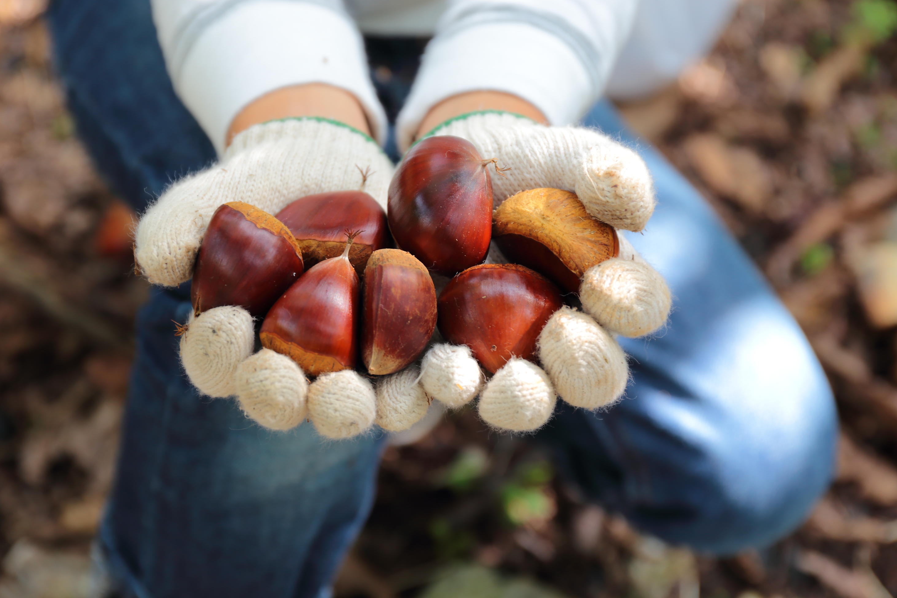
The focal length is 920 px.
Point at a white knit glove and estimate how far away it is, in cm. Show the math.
Position in the image: (230, 329)
Opposite edges: (252, 127), (283, 427)
Apparent size = √((283 − 252)² + (427 − 127)²) = 302 px
True size ≈ 10.2 cm
Depth = focal length × true size / apparent size = 920 × 10.2 / 302 = 31.1 cm
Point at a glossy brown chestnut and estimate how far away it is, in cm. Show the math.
Position in the image: (317, 318)
Opposite edges: (299, 365), (348, 242)
Apparent size = √((348 − 299)² + (365 − 242)²) = 132 px
True size ≈ 4.2 cm
Depth = focal length × true size / apparent size = 920 × 4.2 / 132 = 29.3 cm
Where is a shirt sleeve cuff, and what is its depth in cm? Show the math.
Position in the image: (272, 62)
Opposite edges: (175, 74), (362, 51)
Apparent size = √((362 − 175)² + (74 − 51)²) = 188 px
True size ≈ 7.8 cm
Depth = focal length × true size / apparent size = 920 × 7.8 / 188 = 38.2 cm
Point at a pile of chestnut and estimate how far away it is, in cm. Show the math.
Position in the image: (394, 288)
Opposite edges: (195, 285), (616, 244)
Apparent size = √((616 − 195)² + (285 − 244)²) = 423 px
True size ≈ 13.9 cm
Depth = focal length × true size / apparent size = 920 × 13.9 / 423 = 30.2 cm
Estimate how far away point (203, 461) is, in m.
0.374
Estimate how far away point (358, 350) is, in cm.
30.0
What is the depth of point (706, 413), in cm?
41.1
